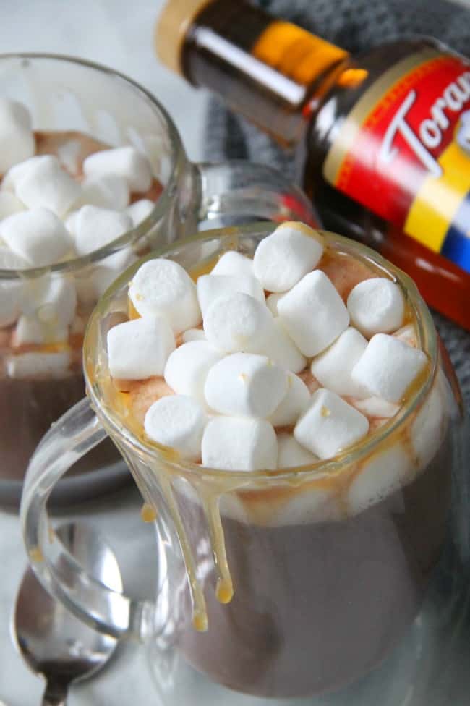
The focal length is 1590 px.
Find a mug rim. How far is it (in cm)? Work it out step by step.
Pixel: (268, 474)
Edge pixels: (86, 390), (436, 346)
Apparent size = sqrt((436 - 86)^2 + (390 - 346)^2) = 353 px
Physical size: about 7.8 cm
Distance from the camera = focal length * physical size / apparent size = 1590 * 7.8 / 353 = 35.1 cm
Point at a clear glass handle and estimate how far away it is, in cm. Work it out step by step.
Pixel: (55, 553)
Edge pixels: (48, 431), (98, 628)
Apparent size = sqrt((98 - 48)^2 + (628 - 431)^2) = 203 px
Physical size: about 5.3 cm
Distance from the camera = focal length * physical size / apparent size = 1590 * 5.3 / 203 = 41.5 cm
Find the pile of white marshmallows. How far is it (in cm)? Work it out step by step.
Pixel: (263, 355)
Edge pixels: (109, 351), (426, 359)
Apparent size = sqrt((426 - 109)^2 + (359 - 351)^2) = 317 px
Physical size: about 7.1 cm
Distance from the camera = focal length * physical size / apparent size = 1590 * 7.1 / 317 = 35.6 cm
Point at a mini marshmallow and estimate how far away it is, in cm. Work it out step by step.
Pixel: (313, 313)
Edge pixels: (312, 272), (314, 354)
Apparent size = sqrt((314 - 312)^2 + (354 - 272)^2) = 82 px
Physical size: about 1.9 cm
Distance from the camera = focal length * physical size / apparent size = 1590 * 1.9 / 82 = 36.8 cm
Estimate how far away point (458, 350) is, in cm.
48.3
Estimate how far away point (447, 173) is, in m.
0.467
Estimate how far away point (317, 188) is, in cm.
51.0
